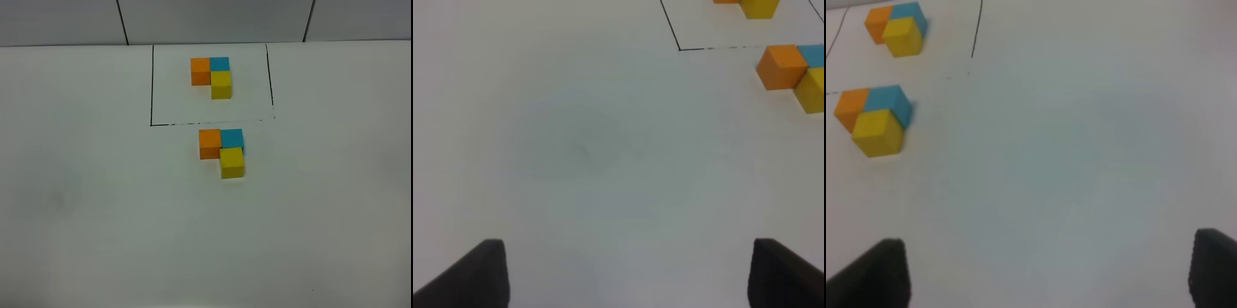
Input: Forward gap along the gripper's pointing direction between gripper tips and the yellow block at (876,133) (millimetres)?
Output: approx. 315mm
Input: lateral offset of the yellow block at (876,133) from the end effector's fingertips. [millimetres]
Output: left 175mm
